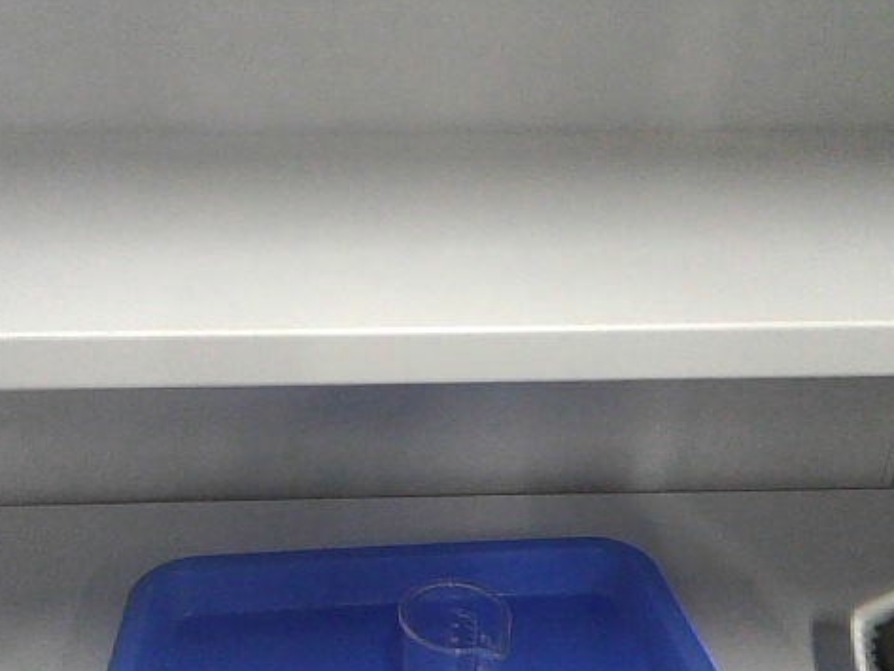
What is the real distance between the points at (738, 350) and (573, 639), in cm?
31.7
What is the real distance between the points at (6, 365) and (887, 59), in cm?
59.4
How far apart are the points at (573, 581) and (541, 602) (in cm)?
2.6
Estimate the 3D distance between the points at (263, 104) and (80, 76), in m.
0.119
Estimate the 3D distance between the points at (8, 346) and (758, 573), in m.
0.529
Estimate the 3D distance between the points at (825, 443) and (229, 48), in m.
0.537
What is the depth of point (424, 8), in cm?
59.4
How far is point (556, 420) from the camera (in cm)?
72.0
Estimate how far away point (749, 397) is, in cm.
72.3
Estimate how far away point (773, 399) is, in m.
0.727
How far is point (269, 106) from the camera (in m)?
0.613
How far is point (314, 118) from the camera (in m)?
0.618
